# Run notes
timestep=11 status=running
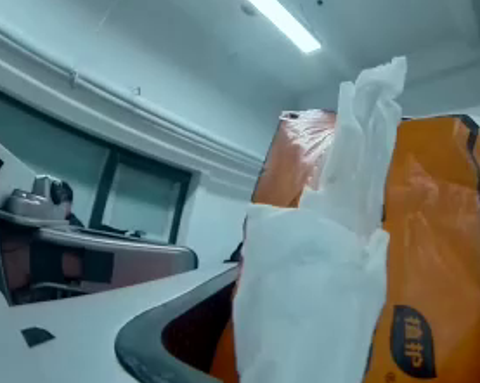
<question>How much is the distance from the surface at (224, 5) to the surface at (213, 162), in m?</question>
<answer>1.73 meters</answer>
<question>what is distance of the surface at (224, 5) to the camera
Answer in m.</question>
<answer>2.48 meters</answer>
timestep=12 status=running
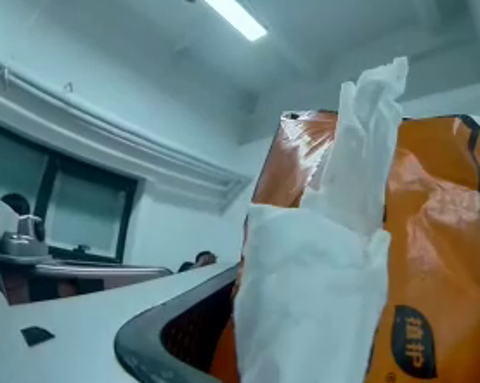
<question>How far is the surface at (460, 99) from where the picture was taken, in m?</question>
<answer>1.46 meters</answer>
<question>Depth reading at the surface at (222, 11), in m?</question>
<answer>1.80 meters</answer>
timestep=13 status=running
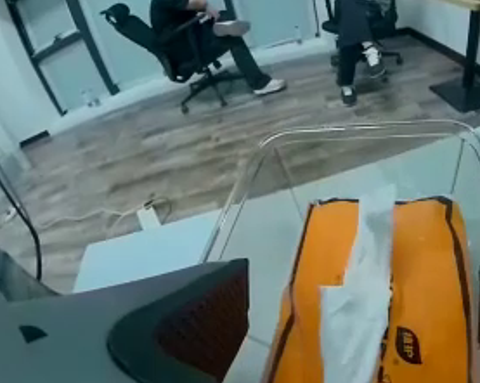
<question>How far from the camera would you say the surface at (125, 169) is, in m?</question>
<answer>2.16 meters</answer>
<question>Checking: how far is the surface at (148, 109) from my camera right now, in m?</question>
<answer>2.73 meters</answer>
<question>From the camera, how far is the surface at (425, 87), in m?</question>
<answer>1.53 meters</answer>
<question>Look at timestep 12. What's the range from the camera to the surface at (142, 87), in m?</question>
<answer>2.82 meters</answer>
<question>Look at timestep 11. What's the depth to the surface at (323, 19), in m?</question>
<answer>2.33 meters</answer>
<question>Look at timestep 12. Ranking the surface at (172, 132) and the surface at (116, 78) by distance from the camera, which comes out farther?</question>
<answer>the surface at (172, 132)</answer>
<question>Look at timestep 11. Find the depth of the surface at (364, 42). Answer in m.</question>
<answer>2.46 meters</answer>
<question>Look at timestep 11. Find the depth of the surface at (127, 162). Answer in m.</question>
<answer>3.01 meters</answer>
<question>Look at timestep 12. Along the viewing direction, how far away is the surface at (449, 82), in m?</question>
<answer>1.68 meters</answer>
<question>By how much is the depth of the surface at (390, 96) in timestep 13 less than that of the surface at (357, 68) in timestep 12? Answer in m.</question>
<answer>0.88 meters</answer>
